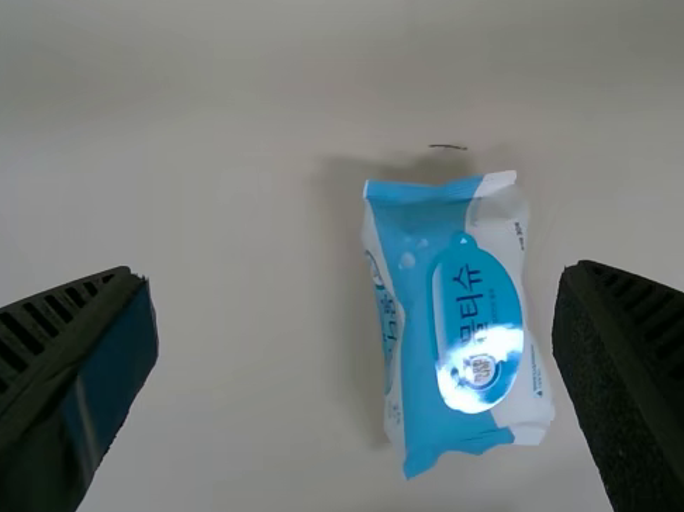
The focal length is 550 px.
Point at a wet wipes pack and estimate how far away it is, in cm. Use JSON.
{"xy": [466, 384], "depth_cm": 25.3}
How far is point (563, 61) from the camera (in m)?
0.342
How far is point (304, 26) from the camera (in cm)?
30.0
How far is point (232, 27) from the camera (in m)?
0.290
